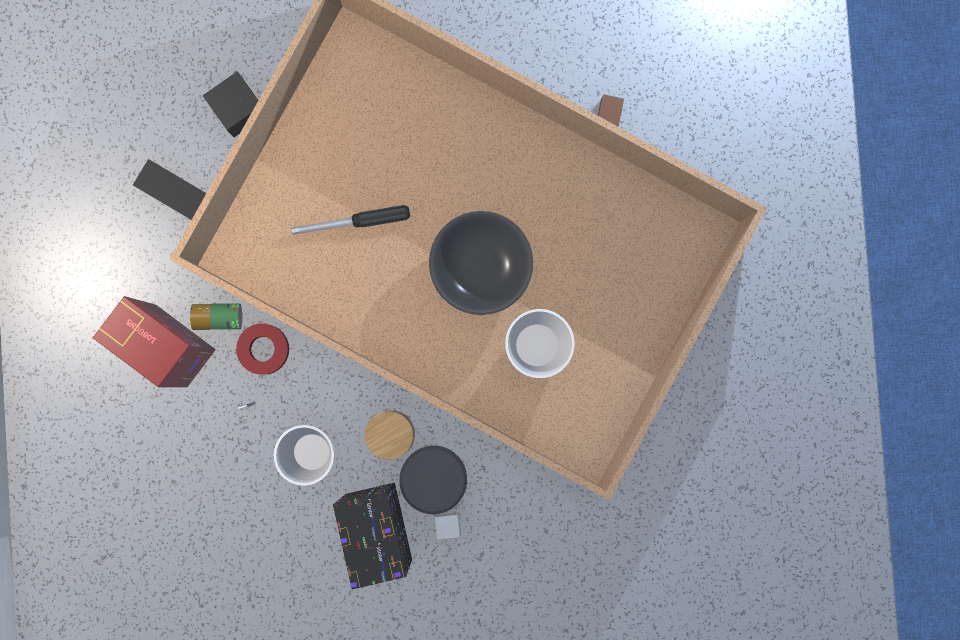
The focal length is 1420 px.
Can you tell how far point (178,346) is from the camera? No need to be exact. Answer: approx. 1.6 m
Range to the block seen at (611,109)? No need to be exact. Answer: approx. 1.8 m
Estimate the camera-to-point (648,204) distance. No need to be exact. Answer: approx. 1.8 m
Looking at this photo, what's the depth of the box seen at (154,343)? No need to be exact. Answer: approx. 1.6 m
